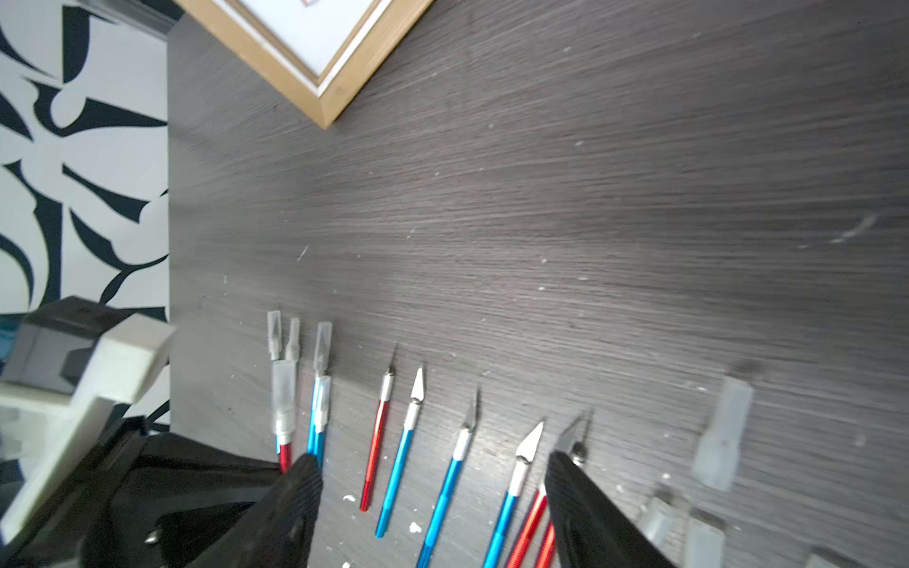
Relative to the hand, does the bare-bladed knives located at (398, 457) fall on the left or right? left
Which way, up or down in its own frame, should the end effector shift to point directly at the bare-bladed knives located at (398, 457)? down
